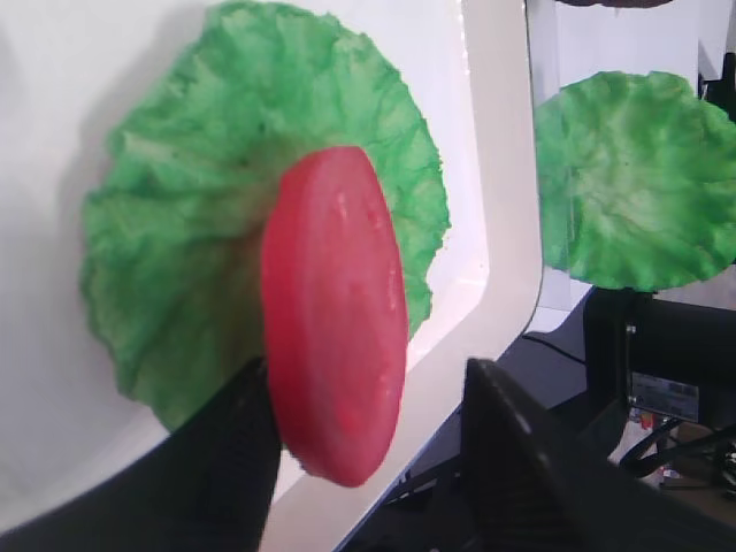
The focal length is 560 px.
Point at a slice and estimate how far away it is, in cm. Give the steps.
Position in the image: (330, 261)
Edges: (323, 150), (348, 485)
Size in the image = sqrt((348 - 323)**2 + (485 - 150)**2) = 336 px
True size ~ 6.9 cm
Distance from the camera = focal length * true size / size in the image = 560 * 6.9 / 336 = 11.5 cm
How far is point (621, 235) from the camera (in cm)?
29.9
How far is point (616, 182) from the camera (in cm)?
28.7
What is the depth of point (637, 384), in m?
0.454
